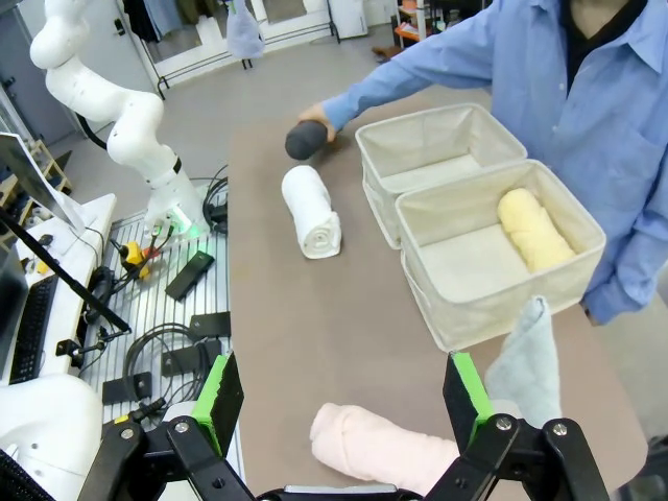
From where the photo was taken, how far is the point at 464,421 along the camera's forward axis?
107 mm

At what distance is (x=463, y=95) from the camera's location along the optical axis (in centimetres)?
261.8

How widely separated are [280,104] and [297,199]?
8.355 ft

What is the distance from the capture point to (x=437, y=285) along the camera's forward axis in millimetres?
477

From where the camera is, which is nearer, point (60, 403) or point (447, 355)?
point (60, 403)

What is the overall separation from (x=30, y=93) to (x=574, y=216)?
5.038 meters

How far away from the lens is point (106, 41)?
314.5 centimetres

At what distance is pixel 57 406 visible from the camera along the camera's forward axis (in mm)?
349

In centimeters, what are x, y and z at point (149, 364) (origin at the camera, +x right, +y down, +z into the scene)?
(-44.2, 25.0, 80.6)

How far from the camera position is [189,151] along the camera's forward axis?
2803mm

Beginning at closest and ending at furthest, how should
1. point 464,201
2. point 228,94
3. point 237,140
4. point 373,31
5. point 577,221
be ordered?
1. point 577,221
2. point 464,201
3. point 237,140
4. point 228,94
5. point 373,31

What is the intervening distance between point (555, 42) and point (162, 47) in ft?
14.179

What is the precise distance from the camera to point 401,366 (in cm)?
56.5

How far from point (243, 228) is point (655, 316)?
1844 mm

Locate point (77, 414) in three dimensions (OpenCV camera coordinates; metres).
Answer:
(-0.319, 0.192, 0.364)

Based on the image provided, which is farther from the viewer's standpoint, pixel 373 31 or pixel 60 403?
pixel 373 31

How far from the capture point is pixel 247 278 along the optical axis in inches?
28.74

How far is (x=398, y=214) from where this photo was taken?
0.565 m

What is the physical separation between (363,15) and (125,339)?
4.020 meters

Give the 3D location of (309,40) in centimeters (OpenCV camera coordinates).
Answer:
(-30.4, -254.0, 388.1)

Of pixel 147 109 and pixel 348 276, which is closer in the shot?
pixel 348 276

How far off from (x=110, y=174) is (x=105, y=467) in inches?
141.84

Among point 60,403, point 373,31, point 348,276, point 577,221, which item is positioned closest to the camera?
point 60,403
